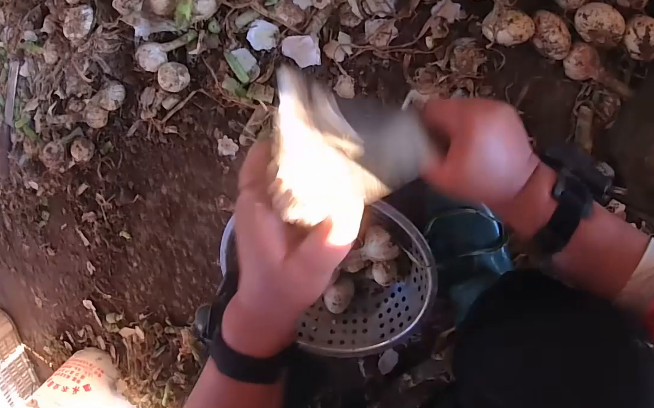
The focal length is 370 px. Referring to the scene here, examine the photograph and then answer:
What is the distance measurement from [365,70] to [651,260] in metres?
0.367

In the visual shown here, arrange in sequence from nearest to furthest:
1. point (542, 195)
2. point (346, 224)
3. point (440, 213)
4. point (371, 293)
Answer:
1. point (346, 224)
2. point (542, 195)
3. point (440, 213)
4. point (371, 293)

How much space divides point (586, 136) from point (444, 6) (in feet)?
0.797

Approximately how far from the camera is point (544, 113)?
0.407 meters

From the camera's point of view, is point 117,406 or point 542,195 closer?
point 542,195

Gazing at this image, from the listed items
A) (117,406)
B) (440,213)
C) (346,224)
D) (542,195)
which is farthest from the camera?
(117,406)

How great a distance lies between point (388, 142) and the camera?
23.2 centimetres

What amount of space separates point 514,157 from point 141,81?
19.56 inches

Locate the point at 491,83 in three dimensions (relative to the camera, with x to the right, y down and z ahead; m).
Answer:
(0.201, -0.149, 0.404)

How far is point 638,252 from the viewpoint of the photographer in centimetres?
20.4

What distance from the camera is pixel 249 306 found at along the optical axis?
0.221 metres

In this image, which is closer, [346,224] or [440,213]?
[346,224]

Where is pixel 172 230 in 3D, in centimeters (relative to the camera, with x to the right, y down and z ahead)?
(-25.2, 4.3, 56.3)

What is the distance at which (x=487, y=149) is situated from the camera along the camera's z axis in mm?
242

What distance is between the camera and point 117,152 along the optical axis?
0.521 meters

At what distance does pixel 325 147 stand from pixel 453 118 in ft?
0.348

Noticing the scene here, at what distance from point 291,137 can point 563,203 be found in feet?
0.655

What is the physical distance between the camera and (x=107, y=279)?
0.632 metres

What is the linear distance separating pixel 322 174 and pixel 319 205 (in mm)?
16

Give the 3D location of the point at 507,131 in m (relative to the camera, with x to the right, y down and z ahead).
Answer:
(0.130, -0.053, 0.242)

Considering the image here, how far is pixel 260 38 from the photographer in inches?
16.38

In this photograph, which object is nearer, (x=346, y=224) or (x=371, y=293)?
(x=346, y=224)

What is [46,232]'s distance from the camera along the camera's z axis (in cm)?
64.6
